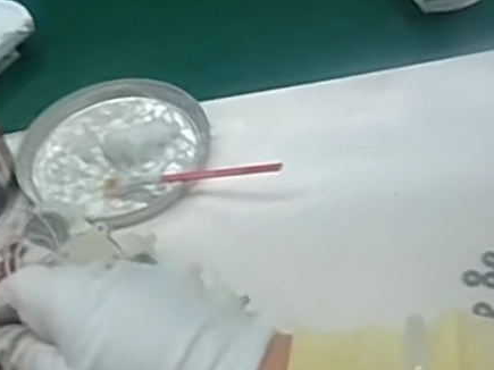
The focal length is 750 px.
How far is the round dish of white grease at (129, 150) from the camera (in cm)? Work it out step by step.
Edge pixels: (15, 156), (209, 155)
True size ≈ 13.9 cm
Size in pixels = √((209 - 15)² + (156 - 155)²) = 194 px
Distance = focal length × true size / size in pixels = 750 × 13.9 / 194 = 53.7 cm
